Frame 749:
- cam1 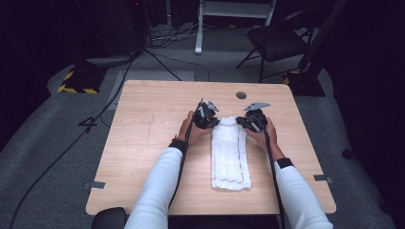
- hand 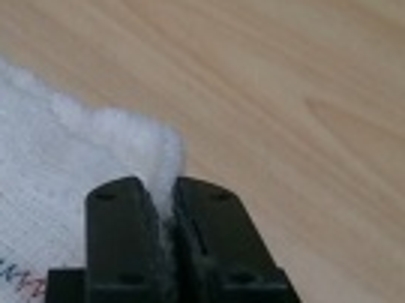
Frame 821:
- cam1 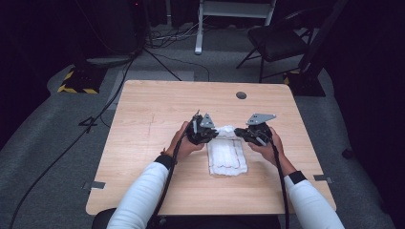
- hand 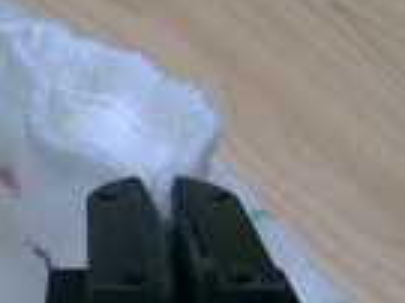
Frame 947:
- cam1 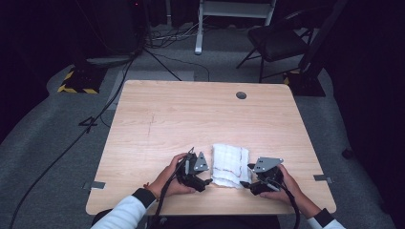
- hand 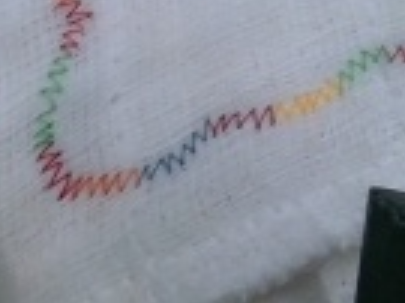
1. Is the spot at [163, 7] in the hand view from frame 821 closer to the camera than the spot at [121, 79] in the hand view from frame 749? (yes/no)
no
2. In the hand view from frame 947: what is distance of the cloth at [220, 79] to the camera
125 mm
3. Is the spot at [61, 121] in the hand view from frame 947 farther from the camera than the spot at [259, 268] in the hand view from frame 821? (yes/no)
yes
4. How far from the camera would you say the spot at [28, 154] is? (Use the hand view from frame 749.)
111 mm
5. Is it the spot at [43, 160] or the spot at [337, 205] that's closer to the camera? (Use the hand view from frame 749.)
the spot at [43, 160]
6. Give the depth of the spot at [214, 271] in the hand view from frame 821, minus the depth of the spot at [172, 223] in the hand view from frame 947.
-35 mm
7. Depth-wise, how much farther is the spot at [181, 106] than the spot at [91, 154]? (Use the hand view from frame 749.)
56 mm
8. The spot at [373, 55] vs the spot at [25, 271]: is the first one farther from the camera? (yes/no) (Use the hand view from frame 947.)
yes
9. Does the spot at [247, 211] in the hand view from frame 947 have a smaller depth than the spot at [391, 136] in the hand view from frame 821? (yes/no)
yes
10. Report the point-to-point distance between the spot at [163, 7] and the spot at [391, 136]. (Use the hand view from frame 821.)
90 mm
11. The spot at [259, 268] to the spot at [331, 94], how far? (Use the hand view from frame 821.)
156 mm
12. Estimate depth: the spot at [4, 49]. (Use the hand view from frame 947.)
103 mm
